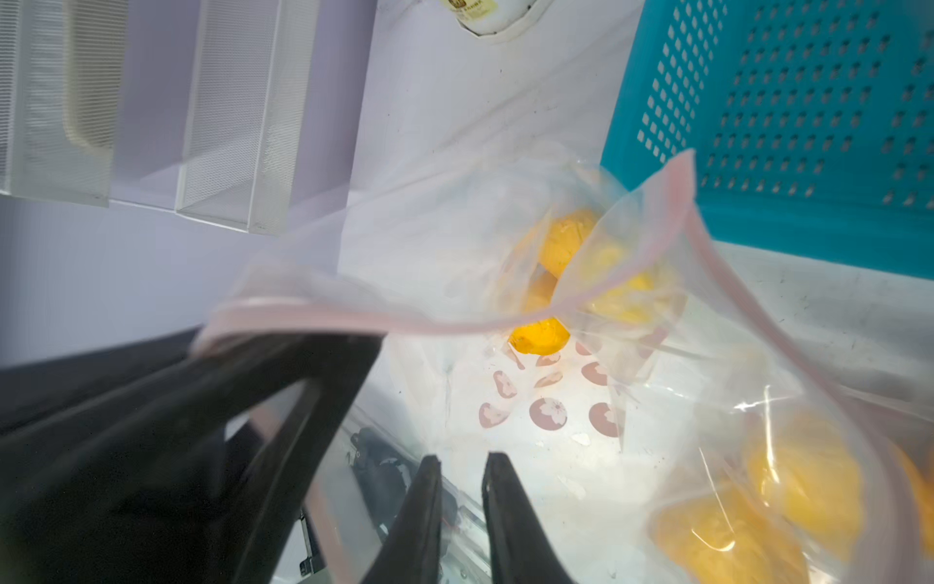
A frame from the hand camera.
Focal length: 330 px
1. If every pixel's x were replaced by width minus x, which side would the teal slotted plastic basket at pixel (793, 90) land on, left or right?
Left
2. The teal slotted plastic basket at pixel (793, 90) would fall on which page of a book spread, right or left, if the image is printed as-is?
Right
